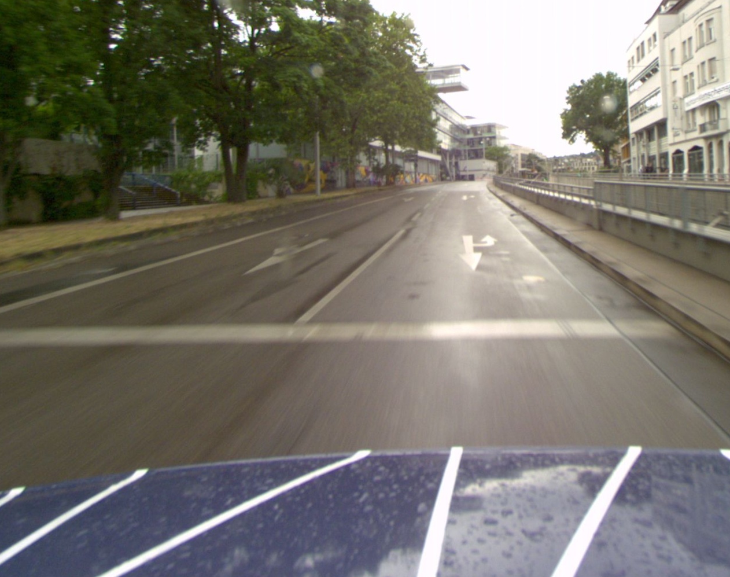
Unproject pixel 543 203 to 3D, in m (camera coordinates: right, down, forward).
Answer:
(7.24, -3.30, 20.00)

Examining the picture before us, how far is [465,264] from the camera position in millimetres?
9996

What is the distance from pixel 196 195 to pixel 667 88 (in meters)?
46.6

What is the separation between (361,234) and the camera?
15.5m

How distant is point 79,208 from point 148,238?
13427 millimetres

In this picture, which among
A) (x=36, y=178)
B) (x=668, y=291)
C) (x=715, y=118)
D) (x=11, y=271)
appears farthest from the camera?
(x=715, y=118)

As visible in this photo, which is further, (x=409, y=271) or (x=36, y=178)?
(x=36, y=178)

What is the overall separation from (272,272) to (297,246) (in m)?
3.63

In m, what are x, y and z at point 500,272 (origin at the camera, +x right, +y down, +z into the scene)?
(2.35, -0.26, 8.79)

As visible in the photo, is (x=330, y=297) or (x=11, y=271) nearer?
(x=330, y=297)

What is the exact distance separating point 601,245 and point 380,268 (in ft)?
14.7

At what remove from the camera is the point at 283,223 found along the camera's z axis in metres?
20.0

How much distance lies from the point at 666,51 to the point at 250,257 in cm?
5487

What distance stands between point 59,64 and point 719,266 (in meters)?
16.0

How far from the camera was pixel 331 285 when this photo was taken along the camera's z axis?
342 inches

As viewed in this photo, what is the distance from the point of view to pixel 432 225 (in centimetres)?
1730

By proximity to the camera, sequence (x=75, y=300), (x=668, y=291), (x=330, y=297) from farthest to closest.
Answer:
(x=75, y=300) > (x=330, y=297) > (x=668, y=291)

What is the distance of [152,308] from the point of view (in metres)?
7.80

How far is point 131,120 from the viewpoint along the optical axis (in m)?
16.7

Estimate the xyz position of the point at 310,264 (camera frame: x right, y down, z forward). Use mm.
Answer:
(-957, -527, 10706)

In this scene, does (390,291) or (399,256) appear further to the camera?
(399,256)

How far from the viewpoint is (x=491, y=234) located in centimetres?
1437

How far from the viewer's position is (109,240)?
13.8m
